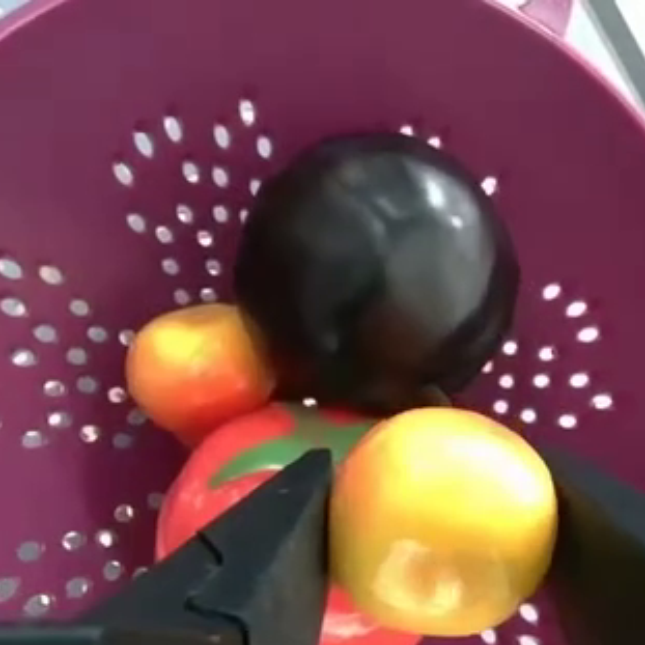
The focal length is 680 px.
Hey, how wide's the dark round fruit @ (x=374, y=268), in inches? Reply in plain English.
About 2 inches across.
